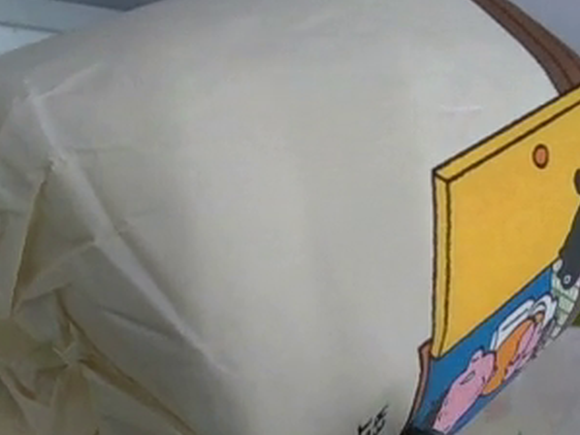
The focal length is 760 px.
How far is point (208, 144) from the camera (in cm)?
11.4
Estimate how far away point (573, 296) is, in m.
0.161
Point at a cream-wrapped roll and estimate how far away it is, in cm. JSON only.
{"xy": [202, 255], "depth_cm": 11.0}
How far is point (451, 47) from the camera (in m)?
0.138
